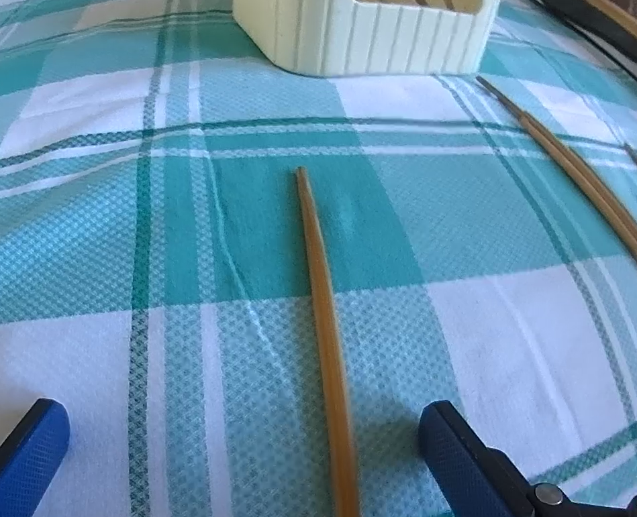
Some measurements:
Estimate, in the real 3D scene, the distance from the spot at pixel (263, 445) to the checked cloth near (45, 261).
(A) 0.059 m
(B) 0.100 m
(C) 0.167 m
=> (B)
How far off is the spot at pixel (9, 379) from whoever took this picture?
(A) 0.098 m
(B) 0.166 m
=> (A)
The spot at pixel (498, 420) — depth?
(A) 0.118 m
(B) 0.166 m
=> (A)
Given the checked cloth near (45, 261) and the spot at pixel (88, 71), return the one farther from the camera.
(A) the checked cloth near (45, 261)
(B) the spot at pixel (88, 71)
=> (B)
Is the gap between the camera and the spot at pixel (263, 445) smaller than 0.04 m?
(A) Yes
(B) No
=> (B)
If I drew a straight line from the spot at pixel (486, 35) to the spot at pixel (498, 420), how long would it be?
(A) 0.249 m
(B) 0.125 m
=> (A)
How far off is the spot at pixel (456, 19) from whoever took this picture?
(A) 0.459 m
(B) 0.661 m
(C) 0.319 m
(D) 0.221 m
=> (D)
